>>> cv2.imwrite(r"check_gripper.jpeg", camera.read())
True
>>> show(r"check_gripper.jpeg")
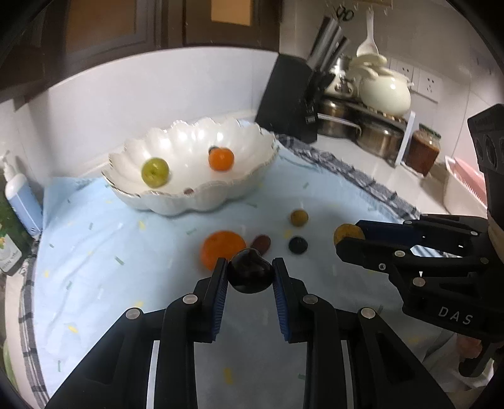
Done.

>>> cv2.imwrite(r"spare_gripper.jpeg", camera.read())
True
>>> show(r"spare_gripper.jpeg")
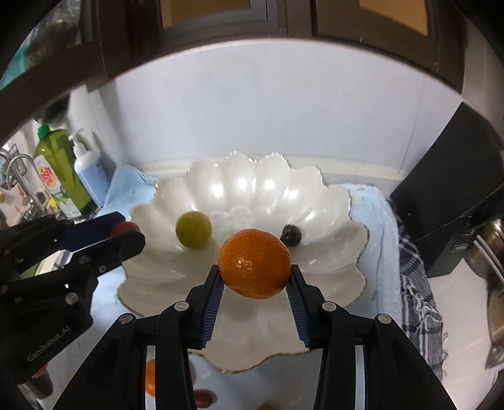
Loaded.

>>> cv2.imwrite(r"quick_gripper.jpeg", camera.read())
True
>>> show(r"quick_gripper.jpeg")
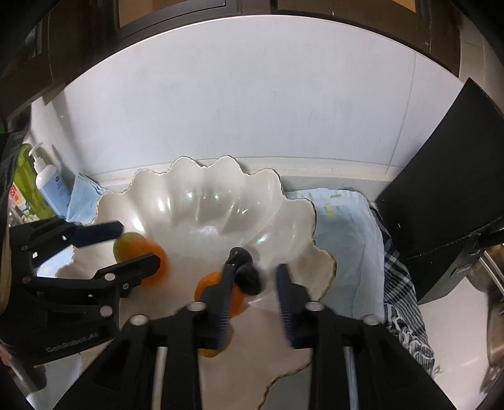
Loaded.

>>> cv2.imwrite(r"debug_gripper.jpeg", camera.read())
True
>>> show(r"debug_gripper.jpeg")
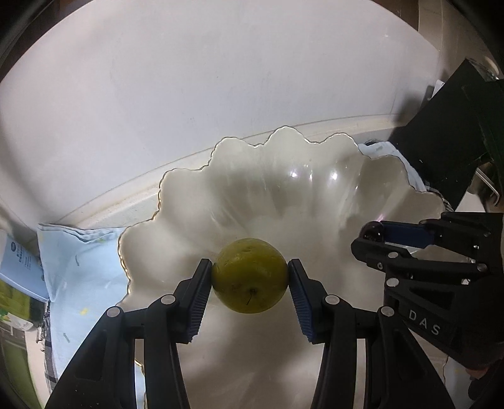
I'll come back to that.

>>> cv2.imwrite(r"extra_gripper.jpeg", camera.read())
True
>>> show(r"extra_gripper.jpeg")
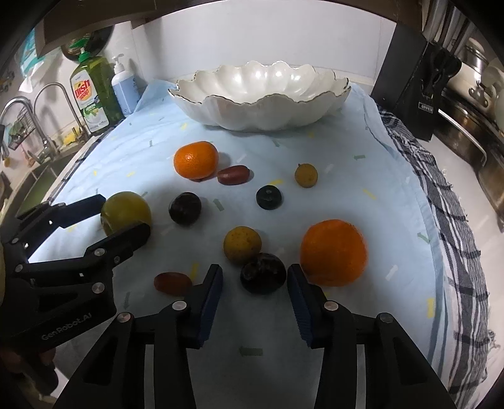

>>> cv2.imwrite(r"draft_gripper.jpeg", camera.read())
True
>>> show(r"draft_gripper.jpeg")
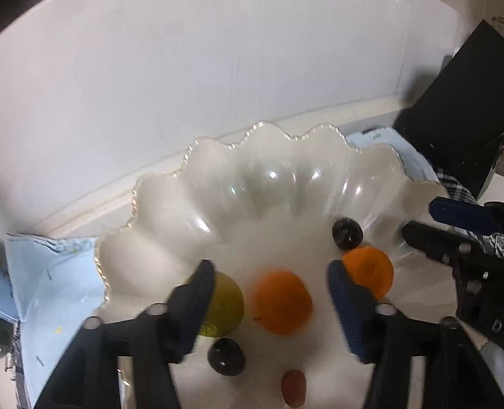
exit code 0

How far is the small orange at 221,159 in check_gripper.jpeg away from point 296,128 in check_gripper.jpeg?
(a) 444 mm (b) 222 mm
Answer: (b) 222 mm
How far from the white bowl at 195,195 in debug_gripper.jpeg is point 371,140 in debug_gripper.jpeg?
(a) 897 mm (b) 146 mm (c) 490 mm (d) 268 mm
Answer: (d) 268 mm
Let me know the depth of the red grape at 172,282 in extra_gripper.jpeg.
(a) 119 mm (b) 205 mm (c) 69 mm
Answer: (a) 119 mm
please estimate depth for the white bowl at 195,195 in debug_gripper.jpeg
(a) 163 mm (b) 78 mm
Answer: (a) 163 mm
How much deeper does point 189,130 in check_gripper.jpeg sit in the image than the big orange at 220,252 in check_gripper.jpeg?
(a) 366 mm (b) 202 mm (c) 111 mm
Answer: (b) 202 mm
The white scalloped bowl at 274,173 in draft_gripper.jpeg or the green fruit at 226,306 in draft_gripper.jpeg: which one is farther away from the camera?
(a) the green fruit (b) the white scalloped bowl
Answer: (b) the white scalloped bowl
